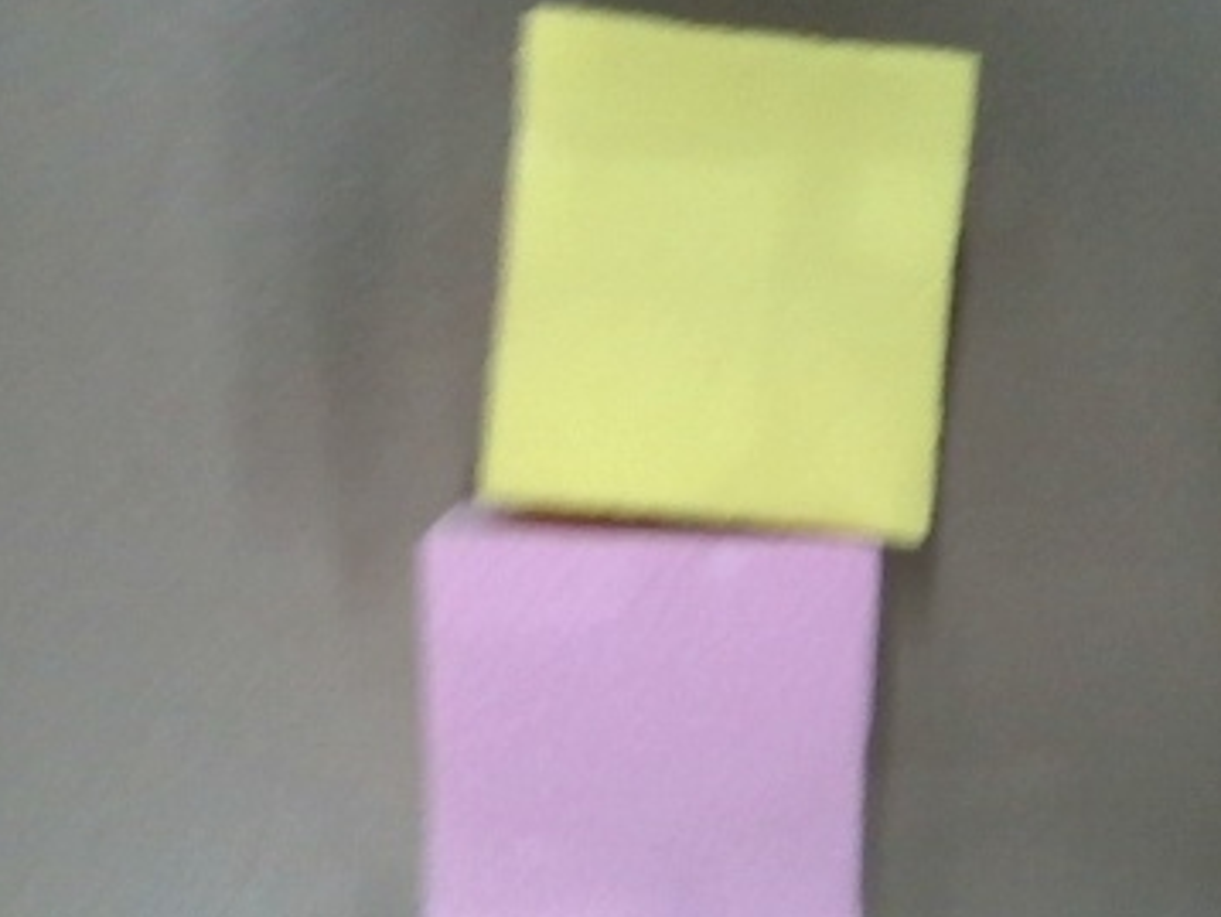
> Please state how far the pink block seen at x=646, y=697 has to travel left/right, up/down and forward/back, in directions relative to the camera, to get to the slightly turned yellow block seen at x=734, y=196.
A. 1.1 centimeters right, 6.5 centimeters down, 0.4 centimeters back
B. 1.1 centimeters right, 6.5 centimeters up, 0.4 centimeters back
B
> Hey, quick question: would the slightly turned yellow block seen at x=734, y=196 be too wide for the gripper if the fingers open to 3 centimeters?
A. No
B. Yes
B
